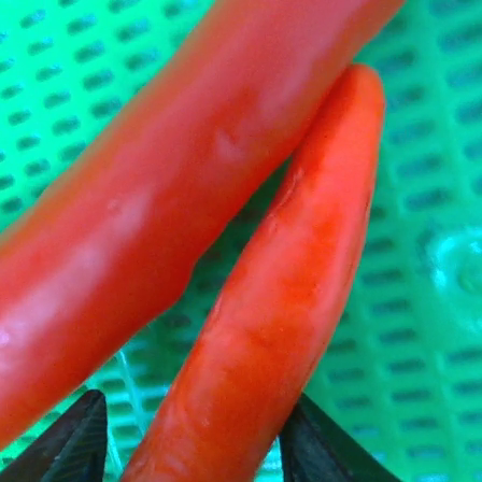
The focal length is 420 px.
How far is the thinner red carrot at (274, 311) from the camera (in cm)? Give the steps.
Real size ≈ 2.2 cm
Edges: (224, 285), (329, 341)
Size in the image = √((329 - 224)² + (341 - 285)²) = 119 px
Distance from the camera = focal length · real size / size in the image = 420 · 2.2 / 119 = 7.8 cm
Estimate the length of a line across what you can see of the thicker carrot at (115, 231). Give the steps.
Real size ≈ 3.3 cm
Edges: (62, 176), (179, 296)
Size in the image = √((179 - 62)² + (296 - 176)²) = 168 px
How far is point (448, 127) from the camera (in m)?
0.079
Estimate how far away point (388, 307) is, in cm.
8.8
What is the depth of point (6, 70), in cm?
10.6
